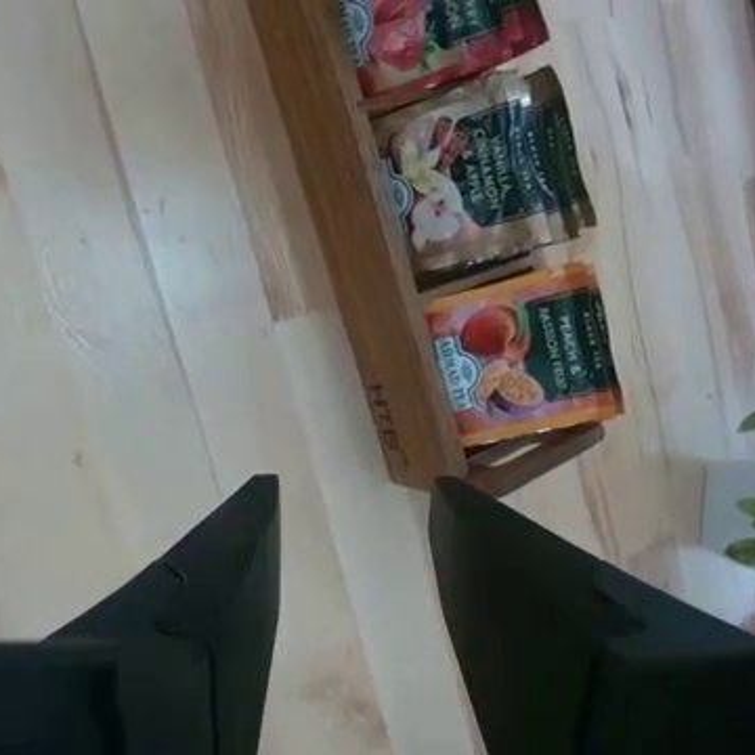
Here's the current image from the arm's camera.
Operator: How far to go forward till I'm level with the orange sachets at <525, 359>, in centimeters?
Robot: 16.8 cm
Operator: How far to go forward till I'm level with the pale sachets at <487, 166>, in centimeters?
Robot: 17.9 cm
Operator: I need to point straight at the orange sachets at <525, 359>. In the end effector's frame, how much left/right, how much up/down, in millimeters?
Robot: right 84 mm, down 33 mm
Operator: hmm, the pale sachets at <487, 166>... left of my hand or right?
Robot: right
